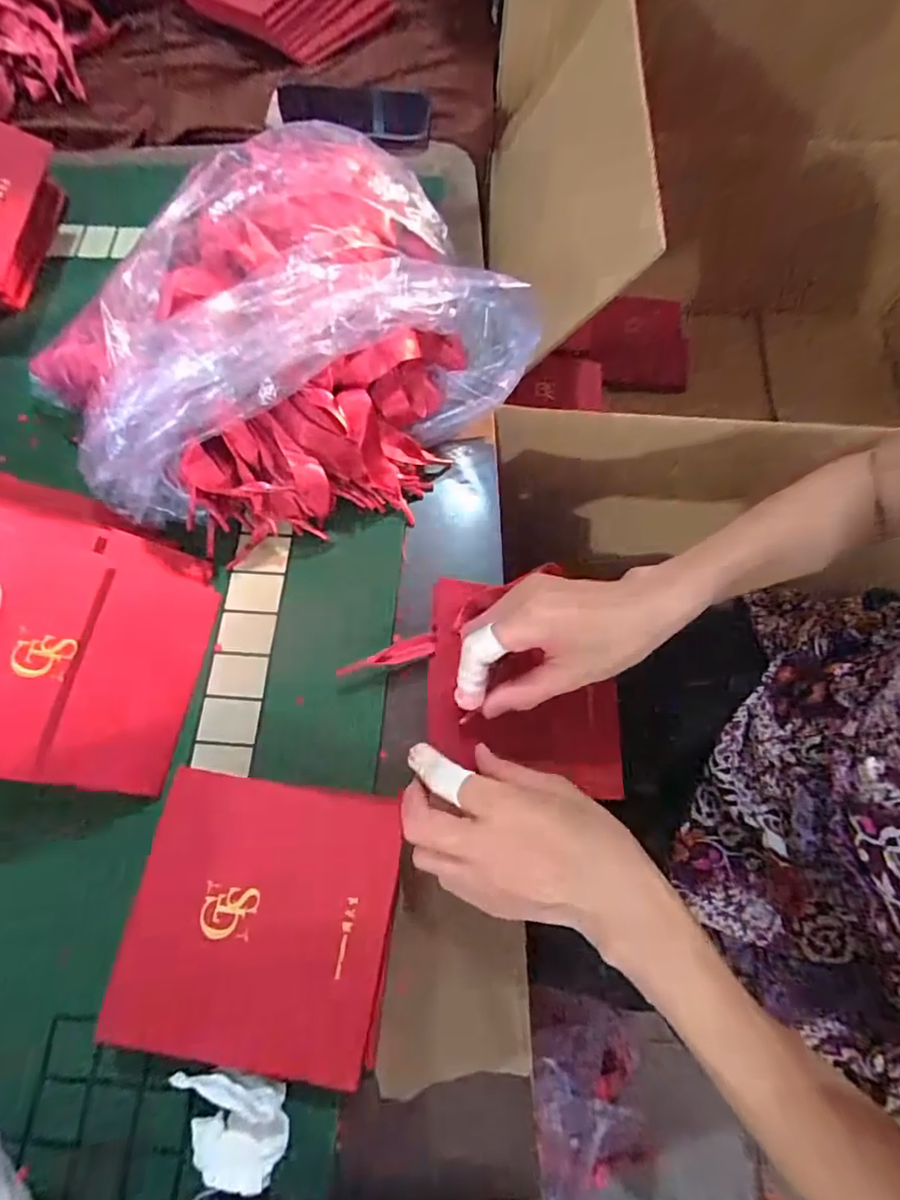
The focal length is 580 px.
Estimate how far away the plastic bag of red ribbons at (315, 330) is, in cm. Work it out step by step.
Opposite edges: (417, 178), (120, 514)
True size ≈ 32.6 cm
Size in pixels = √((417 − 120)² + (514 − 178)²) = 448 px
Distance from the camera = focal length × true size ÷ size in pixels = 580 × 32.6 ÷ 448 = 42.2 cm
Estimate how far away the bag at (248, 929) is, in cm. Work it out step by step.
Opposite edges: (285, 784), (229, 1069)
True size ≈ 16.5 cm
Size in pixels = √((285 − 229)² + (1069 − 784)²) = 290 px
Distance from the camera = focal length × true size ÷ size in pixels = 580 × 16.5 ÷ 290 = 33.0 cm
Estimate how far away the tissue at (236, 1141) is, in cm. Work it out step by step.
Opposite edges: (228, 1071), (228, 1194)
True size ≈ 6.5 cm
Size in pixels = 1194 − 1071 = 123 px
Distance from the camera = focal length × true size ÷ size in pixels = 580 × 6.5 ÷ 123 = 30.7 cm
